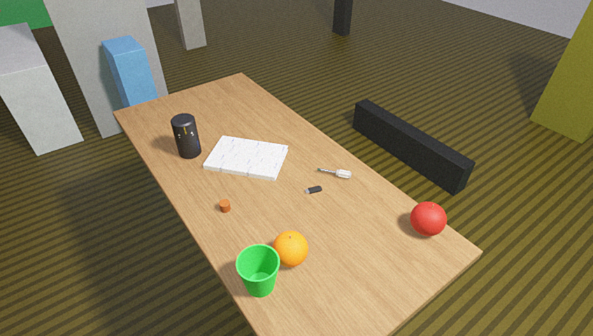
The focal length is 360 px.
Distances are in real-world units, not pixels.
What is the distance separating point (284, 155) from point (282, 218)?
24.1cm

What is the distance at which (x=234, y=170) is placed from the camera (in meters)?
0.99

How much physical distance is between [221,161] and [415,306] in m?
0.62

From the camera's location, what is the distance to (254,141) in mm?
1086

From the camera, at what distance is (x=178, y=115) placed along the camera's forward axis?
39.22 inches

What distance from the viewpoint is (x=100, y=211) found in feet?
6.51

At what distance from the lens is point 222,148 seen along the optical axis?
1059mm

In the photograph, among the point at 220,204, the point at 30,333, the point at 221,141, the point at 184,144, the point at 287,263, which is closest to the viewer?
the point at 287,263

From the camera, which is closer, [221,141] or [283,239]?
[283,239]

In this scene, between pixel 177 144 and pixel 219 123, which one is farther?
pixel 219 123

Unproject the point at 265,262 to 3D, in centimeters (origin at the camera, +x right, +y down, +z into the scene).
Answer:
(-6.5, 19.7, 74.2)

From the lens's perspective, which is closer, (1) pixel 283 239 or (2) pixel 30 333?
(1) pixel 283 239

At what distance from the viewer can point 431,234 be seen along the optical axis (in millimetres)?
810

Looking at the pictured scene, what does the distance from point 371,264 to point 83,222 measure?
174.6 cm

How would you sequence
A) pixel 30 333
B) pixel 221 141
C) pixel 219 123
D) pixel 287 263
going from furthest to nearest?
pixel 30 333 → pixel 219 123 → pixel 221 141 → pixel 287 263

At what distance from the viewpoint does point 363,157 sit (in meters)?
2.36

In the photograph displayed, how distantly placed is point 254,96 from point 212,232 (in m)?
0.63

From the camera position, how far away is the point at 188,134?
98.6cm

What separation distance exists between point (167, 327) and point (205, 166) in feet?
2.91

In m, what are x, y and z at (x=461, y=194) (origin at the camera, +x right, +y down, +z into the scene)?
(0.973, 0.159, 2.107)

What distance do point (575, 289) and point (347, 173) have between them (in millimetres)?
1445

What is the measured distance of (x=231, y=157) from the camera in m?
1.03

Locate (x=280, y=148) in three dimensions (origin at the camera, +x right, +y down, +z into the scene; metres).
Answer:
(-0.049, -0.059, 1.063)
